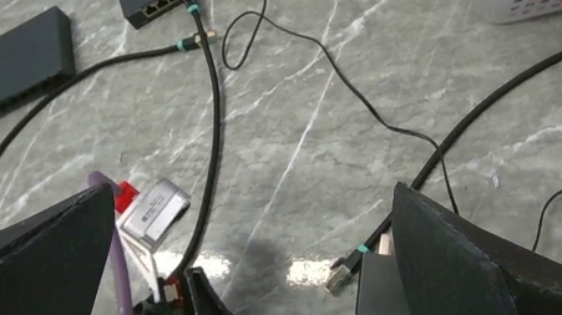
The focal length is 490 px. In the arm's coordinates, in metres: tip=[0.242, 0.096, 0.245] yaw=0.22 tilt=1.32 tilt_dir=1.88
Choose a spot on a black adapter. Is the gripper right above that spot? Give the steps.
Black adapter: at (383, 289)
Going straight down, the gripper lands at: (372, 288)
Gap right in the image ≈ 0.007 m
Gap up in the image ≈ -0.001 m
Image right, in the arm's axes = (cos(yaw), sin(yaw)) = (cos(0.22), sin(0.22)) = (0.976, 0.218)
Image up, in the arm's axes = (-sin(yaw), cos(yaw)) = (-0.218, 0.976)
Move = gap right · image right + gap up · image up = 0.007 · (0.976, 0.218) + (-0.001) · (-0.218, 0.976) = (0.007, 0.001) m
New position = tip + move = (0.242, 0.096) + (0.007, 0.001) = (0.249, 0.097) m
Distance to move = √(0.007² + 0.001²) = 0.007 m
Lined up (within 0.02 m)? 0.007 < 0.02, so yes
